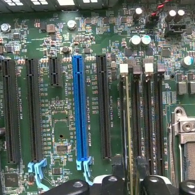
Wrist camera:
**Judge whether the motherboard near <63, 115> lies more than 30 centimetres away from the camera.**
No.

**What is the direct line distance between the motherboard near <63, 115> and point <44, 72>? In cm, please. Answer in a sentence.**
It's about 4.2 centimetres.

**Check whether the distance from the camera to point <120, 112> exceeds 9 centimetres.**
Yes.

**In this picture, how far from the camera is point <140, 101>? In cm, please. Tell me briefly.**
18.4 centimetres from the camera.

